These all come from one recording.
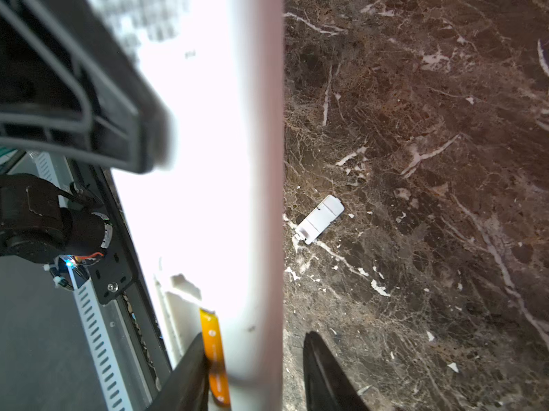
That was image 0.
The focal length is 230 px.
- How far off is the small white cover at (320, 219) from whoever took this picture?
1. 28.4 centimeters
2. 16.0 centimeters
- 1.
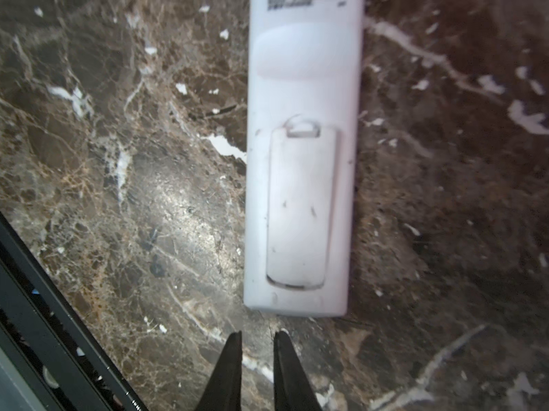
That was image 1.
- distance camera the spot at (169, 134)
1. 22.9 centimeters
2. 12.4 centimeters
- 2.
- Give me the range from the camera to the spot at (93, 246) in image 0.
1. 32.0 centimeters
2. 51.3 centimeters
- 1.
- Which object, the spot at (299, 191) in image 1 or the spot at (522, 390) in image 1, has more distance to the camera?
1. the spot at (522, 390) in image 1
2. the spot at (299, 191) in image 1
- 1.
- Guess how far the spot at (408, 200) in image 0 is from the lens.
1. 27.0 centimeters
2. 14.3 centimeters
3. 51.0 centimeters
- 1.
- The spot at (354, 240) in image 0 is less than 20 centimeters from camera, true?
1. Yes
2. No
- 2.
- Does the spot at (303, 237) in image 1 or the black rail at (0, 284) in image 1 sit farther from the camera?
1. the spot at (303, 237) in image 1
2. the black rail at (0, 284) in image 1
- 2.
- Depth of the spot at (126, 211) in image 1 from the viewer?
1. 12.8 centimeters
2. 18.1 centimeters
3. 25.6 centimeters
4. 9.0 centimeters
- 1.
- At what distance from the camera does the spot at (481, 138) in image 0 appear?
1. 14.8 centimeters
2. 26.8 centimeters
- 2.
